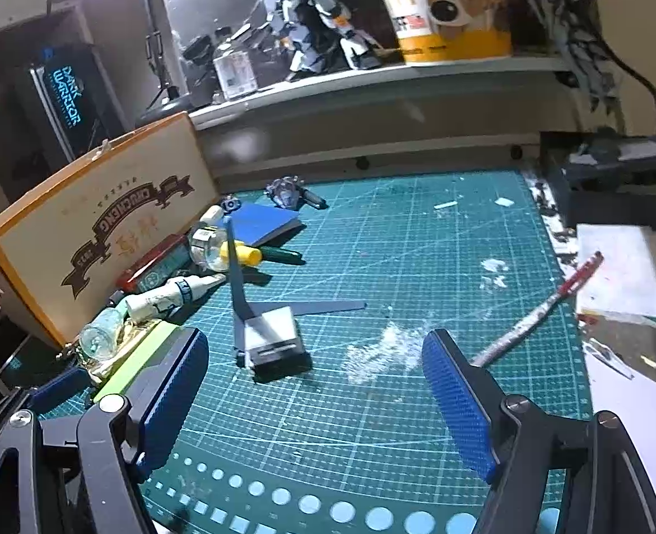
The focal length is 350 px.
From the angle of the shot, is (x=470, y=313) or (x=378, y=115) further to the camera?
(x=378, y=115)

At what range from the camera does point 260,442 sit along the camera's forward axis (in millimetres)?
190

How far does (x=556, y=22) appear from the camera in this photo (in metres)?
0.23

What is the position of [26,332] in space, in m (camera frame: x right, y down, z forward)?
(-0.434, 0.106, 0.352)

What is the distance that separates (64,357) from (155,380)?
10.50 inches

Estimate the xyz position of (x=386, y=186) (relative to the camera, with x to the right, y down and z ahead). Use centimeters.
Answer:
(7.4, -10.1, 42.4)

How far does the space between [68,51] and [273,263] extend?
637 mm

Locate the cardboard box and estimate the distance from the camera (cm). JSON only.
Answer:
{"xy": [93, 229], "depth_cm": 31.8}

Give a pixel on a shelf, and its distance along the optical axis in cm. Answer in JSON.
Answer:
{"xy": [371, 77], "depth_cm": 35.8}

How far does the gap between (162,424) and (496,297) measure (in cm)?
23.4

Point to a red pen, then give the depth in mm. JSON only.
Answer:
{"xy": [534, 313], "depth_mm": 208}

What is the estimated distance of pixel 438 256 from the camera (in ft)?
0.96

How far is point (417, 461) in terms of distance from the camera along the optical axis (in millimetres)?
159

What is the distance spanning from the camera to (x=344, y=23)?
1.125 ft

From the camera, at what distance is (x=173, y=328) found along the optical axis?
25.9 cm

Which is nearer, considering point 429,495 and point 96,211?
point 429,495

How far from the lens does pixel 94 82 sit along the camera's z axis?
51.4 cm

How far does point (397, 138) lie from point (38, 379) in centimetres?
56.1

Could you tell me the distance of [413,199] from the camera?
0.38 m

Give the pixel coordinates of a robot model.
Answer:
(310, 5)

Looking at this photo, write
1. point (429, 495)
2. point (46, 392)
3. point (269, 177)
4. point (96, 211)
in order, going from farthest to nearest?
point (269, 177), point (96, 211), point (46, 392), point (429, 495)
